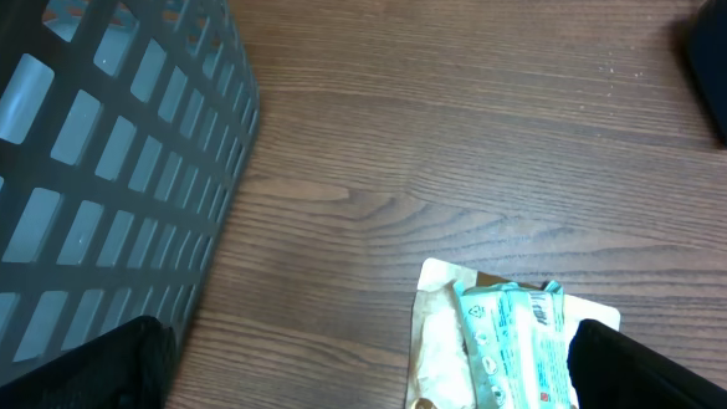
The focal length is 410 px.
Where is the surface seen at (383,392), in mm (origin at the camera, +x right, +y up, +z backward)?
(16, -146, -316)

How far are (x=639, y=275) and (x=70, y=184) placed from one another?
37.9 cm

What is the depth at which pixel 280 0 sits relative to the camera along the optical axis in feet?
1.293

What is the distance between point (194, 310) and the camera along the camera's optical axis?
0.337m

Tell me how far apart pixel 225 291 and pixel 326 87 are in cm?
20.1

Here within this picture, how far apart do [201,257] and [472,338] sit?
0.213 metres

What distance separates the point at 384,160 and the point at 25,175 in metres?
0.256

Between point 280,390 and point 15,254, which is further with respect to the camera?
point 280,390

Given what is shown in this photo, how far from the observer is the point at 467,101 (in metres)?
0.359

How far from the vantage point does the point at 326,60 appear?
0.377 m

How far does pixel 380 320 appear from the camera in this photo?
32.7cm

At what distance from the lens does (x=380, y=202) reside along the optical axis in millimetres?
346

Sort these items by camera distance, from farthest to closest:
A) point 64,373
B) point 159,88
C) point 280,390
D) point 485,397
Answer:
point 280,390 > point 485,397 > point 159,88 > point 64,373

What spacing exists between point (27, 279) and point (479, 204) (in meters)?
0.295

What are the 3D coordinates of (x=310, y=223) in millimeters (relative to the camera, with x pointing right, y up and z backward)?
(-46, -16, -347)

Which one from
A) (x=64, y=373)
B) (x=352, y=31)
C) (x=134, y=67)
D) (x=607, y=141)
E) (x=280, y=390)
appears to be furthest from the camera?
(x=352, y=31)

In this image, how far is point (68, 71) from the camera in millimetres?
144

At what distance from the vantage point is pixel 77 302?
0.599 ft

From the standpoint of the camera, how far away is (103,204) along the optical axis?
183 millimetres

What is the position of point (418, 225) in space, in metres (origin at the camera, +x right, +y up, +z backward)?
(0.046, -0.018, -0.340)

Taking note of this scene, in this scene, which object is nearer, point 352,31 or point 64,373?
point 64,373

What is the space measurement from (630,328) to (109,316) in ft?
1.174

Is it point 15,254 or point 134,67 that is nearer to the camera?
point 15,254
